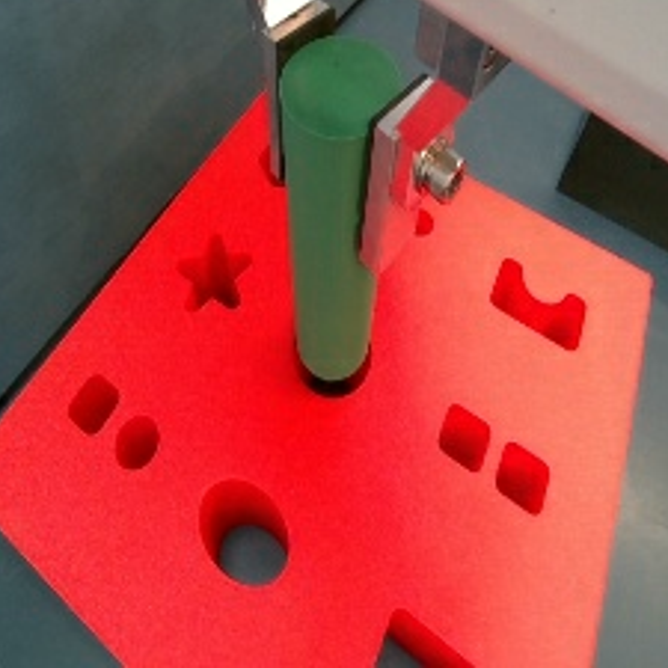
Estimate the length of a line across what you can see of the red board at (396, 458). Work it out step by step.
Real size ≈ 23.5 cm
Edge pixels: (66, 336), (609, 537)
Apparent size = √((609 − 66)² + (537 − 336)²) = 579 px
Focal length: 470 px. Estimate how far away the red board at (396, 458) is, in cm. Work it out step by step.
Depth = focal length × real size ÷ apparent size = 470 × 23.5 ÷ 579 = 19.1 cm
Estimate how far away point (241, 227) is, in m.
0.242
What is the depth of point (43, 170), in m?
0.261
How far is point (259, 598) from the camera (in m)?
0.165
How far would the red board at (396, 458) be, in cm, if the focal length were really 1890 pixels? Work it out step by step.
Depth = focal length × real size ÷ apparent size = 1890 × 23.5 ÷ 579 = 76.7 cm
